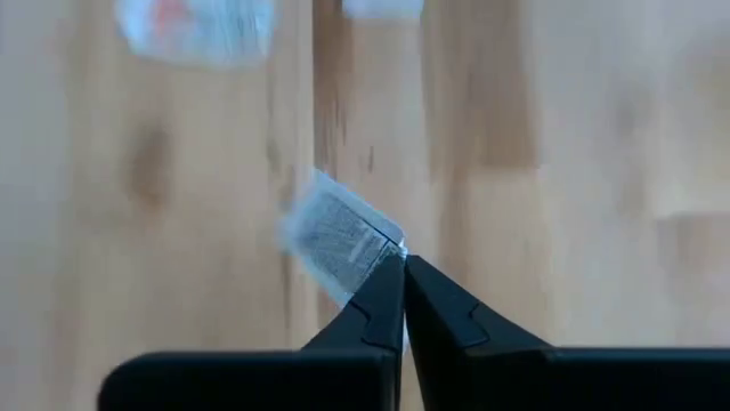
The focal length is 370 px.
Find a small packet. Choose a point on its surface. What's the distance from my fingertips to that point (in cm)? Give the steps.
Where the fingertips would meet: pixel (407, 268), depth ≈ 10.9 cm
Small packet: pixel (188, 32), depth ≈ 14.9 cm
Ahead = object depth - fingertip depth = 14.9 - 10.9 = 4.0 cm
Right of the fingertips ≈ -8.5 cm
Down from the fingertips ≈ -8.9 cm
Straight-line distance = sqrt(ahead^2 + right^2 + down^2) = sqrt(4.0^2 + (-8.5)^2 + (-8.9)^2) = 12.9 cm
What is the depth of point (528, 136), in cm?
14.5
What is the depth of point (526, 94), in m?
0.15
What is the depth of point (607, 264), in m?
0.14
